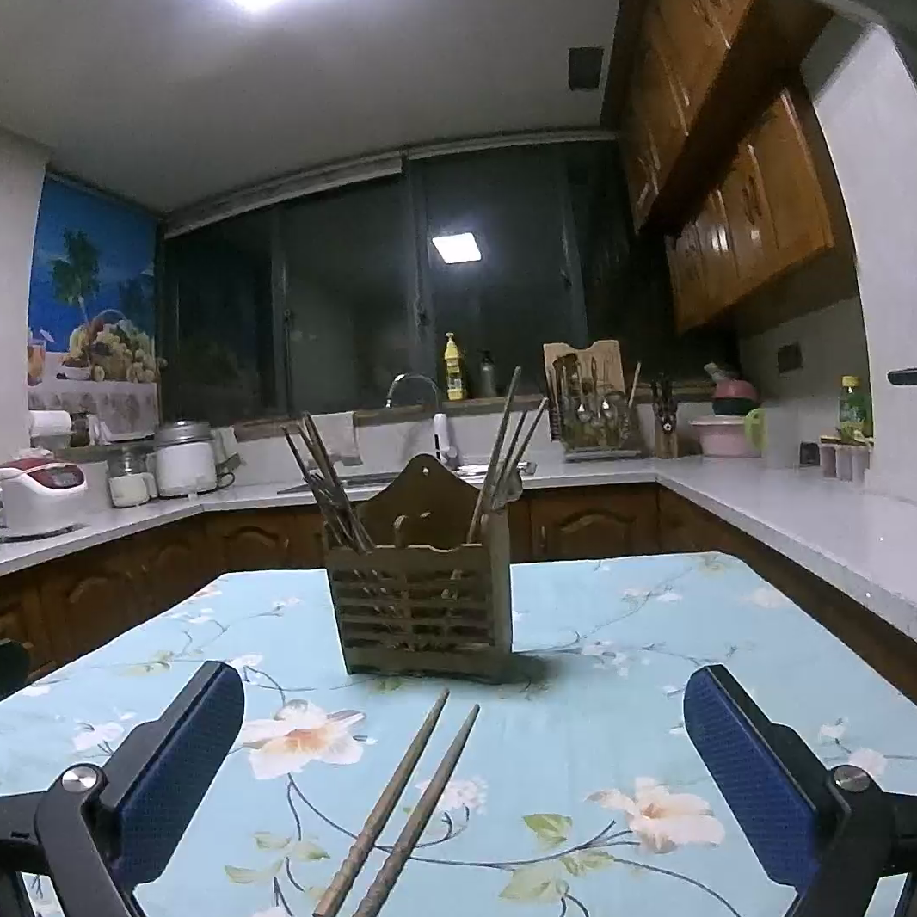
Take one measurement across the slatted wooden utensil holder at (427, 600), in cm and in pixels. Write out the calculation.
True span ≈ 19.1 cm
Edges: (418, 456), (418, 673)
Span in the image = 673 - 456 = 217 px
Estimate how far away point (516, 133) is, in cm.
189.5
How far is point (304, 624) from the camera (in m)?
0.583
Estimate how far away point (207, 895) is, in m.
0.187
